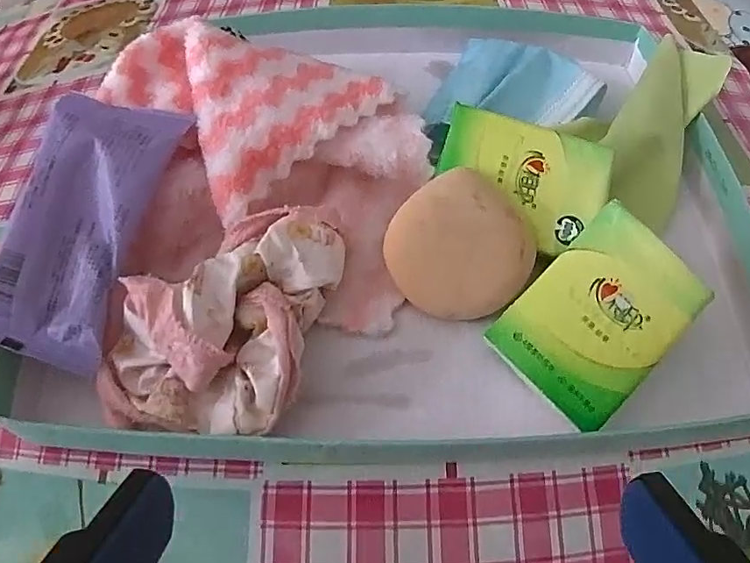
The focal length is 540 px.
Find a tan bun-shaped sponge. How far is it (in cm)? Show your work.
Position in the image: (457, 249)
Edges: (401, 293), (516, 207)
Span in the image = √((516 - 401)² + (293 - 207)²) = 144 px
Actual span ≈ 4.8 cm
Depth = focal length × actual span / span in the image = 540 × 4.8 / 144 = 18.0 cm
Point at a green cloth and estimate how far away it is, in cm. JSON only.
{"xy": [676, 83], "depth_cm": 21.8}
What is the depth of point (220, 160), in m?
0.175
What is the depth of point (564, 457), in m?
0.168
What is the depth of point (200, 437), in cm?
14.6
